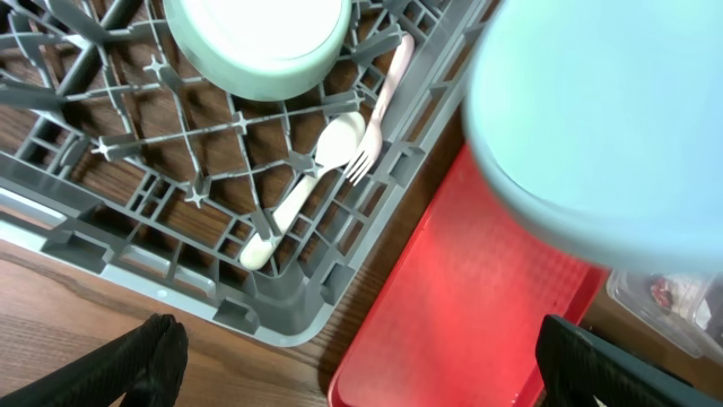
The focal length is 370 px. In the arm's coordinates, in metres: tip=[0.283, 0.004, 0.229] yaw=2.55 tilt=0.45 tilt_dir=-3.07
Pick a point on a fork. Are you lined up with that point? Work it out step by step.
Fork: at (359, 164)
Going straight down, the gripper lands at: (262, 194)
Offset right in the picture: about 0.068 m
Offset up in the picture: about 0.028 m
Picture right, in the arm's axes = (cos(yaw), sin(yaw)) = (cos(2.55), sin(2.55)) = (-0.830, 0.558)
Picture up, in the arm's axes = (-sin(yaw), cos(yaw)) = (-0.558, -0.830)
Move = offset right * picture right + offset up * picture up = 0.068 * (-0.830, 0.558) + 0.028 * (-0.558, -0.830) = (-0.072, 0.015) m
New position = tip + move = (0.283, 0.004) + (-0.072, 0.015) = (0.211, 0.019) m
Distance to move = sqrt((-0.072)^2 + 0.015^2) = 0.074 m
Lined up (within 0.02 m)? 0.074 >= 0.02, so no
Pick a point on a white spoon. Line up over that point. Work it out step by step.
White spoon: at (340, 139)
Going straight down, the gripper lands at: (262, 194)
Offset right in the picture: about 0.060 m
Offset up in the picture: about 0.047 m
Picture right, in the arm's axes = (cos(yaw), sin(yaw)) = (cos(2.55), sin(2.55)) = (-0.830, 0.558)
Picture up, in the arm's axes = (-sin(yaw), cos(yaw)) = (-0.558, -0.830)
Move = offset right * picture right + offset up * picture up = 0.060 * (-0.830, 0.558) + 0.047 * (-0.558, -0.830) = (-0.076, -0.006) m
New position = tip + move = (0.283, 0.004) + (-0.076, -0.006) = (0.207, -0.002) m
Distance to move = sqrt((-0.076)^2 + (-0.006)^2) = 0.076 m
Lined up before moving (within 0.02 m)? 0.076 >= 0.02, so no
